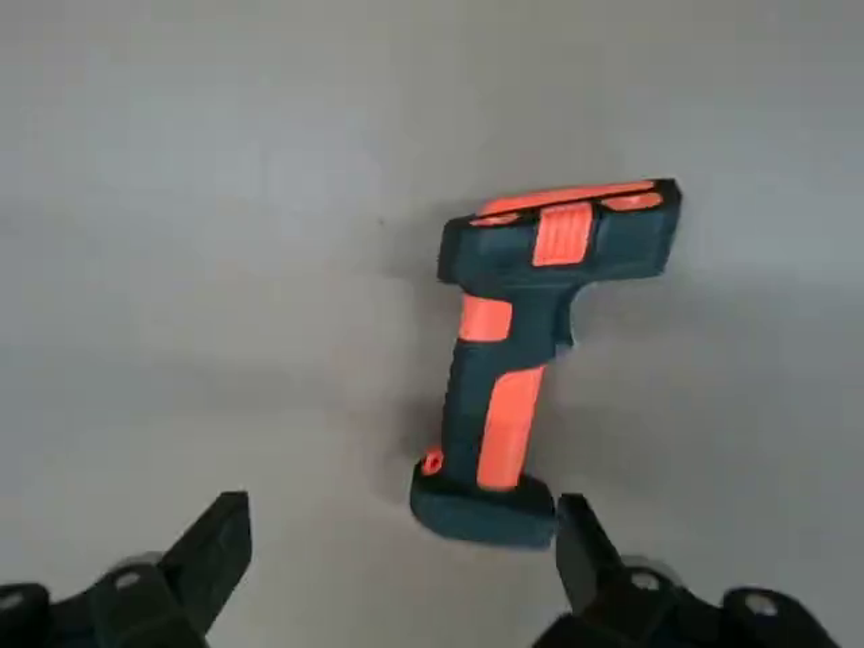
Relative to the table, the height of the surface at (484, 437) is 36 millimetres.
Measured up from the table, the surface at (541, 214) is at 54 millimetres.
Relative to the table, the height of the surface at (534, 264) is 55 millimetres.
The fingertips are 127 millimetres off the table.
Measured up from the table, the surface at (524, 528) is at 35 millimetres.
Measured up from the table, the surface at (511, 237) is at 55 millimetres.
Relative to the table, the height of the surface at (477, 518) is 36 millimetres.
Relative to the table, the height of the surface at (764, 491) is 0 millimetres.
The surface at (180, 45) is 0 millimetres above the table.
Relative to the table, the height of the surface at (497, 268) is 53 millimetres.
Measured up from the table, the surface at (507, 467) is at 33 millimetres.
